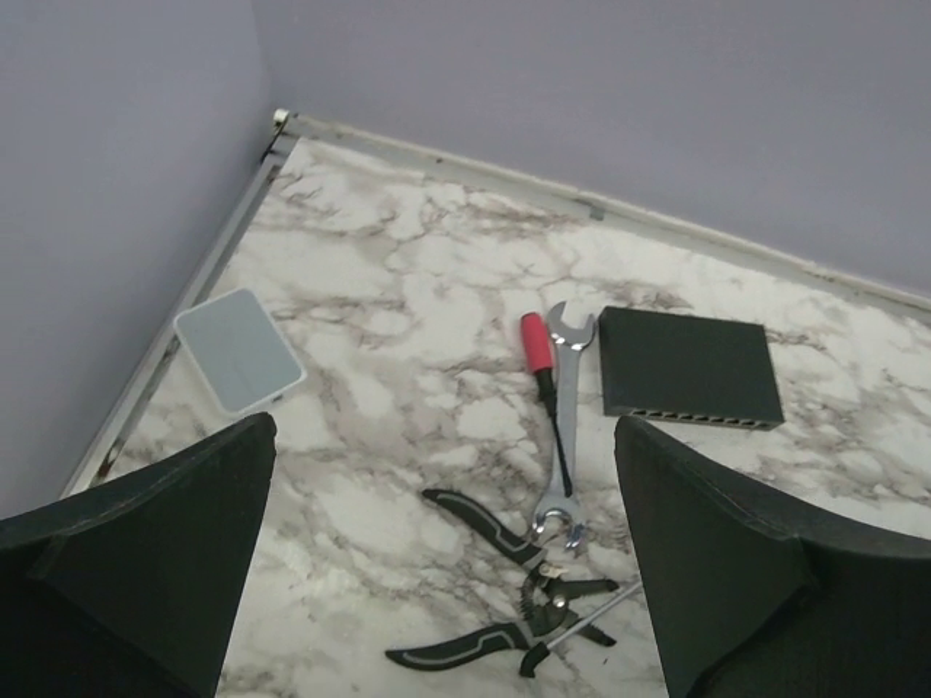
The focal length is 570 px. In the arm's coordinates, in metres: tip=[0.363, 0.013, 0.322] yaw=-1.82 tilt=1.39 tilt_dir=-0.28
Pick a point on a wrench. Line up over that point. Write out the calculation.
Wrench: at (570, 341)
Where the gripper would land: (391, 586)
Gap right in the picture ≈ 0.149 m
Gap up in the picture ≈ 0.211 m
Picture right, in the arm's axes = (cos(yaw), sin(yaw)) = (cos(-1.82), sin(-1.82)) = (-0.247, -0.969)
Picture up, in the arm's axes = (-sin(yaw), cos(yaw)) = (0.969, -0.247)
Move = gap right · picture right + gap up · picture up = 0.149 · (-0.247, -0.969) + 0.211 · (0.969, -0.247) = (0.168, -0.196) m
Target = tip + move = (0.363, 0.013) + (0.168, -0.196) = (0.531, -0.183) m
Length of the move = √(0.168² + (-0.196)²) = 0.258 m
Lined up before the move (within 0.02 m)? 0.258 ≥ 0.02, so no
